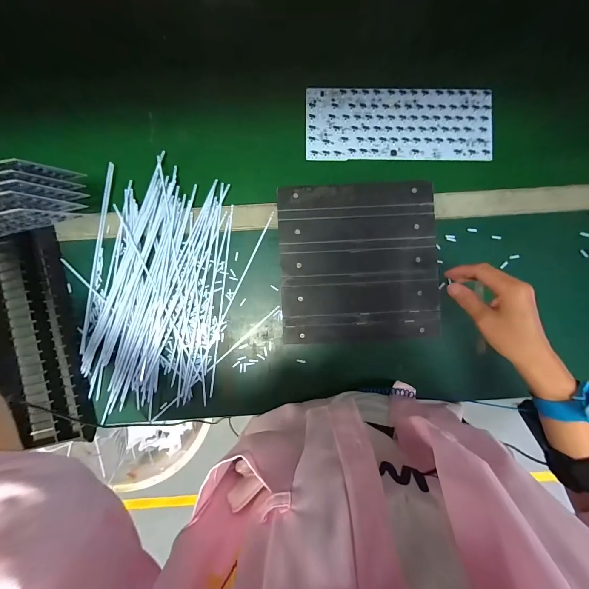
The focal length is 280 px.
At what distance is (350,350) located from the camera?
0.439m

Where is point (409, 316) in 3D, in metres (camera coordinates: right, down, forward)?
(0.179, 0.035, 0.436)

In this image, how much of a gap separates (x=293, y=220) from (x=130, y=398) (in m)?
0.382

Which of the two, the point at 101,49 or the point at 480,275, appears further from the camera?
the point at 101,49

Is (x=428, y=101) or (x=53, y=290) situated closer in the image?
(x=53, y=290)

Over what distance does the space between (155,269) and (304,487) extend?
0.385 meters

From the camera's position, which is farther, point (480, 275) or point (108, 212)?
point (108, 212)

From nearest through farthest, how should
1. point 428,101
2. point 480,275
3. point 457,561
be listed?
point 457,561
point 480,275
point 428,101

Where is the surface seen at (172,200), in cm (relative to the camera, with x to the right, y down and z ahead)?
(-19.7, -15.1, 44.8)

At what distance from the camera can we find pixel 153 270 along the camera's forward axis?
44.6 cm

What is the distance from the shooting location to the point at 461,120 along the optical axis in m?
0.473

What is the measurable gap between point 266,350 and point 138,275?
0.237m

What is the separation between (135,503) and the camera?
285 mm

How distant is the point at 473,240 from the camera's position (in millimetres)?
458

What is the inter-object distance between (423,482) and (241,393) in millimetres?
306

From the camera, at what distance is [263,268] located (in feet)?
1.489

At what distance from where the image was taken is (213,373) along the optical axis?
447 millimetres

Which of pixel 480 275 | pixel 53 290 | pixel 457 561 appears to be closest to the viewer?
pixel 457 561

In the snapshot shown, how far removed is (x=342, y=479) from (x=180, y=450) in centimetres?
71.9

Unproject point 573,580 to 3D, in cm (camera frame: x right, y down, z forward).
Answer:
(14.5, 14.9, 14.6)

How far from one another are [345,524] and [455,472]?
3.04 inches

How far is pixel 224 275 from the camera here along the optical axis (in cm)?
45.3

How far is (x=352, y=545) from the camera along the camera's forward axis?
0.537ft
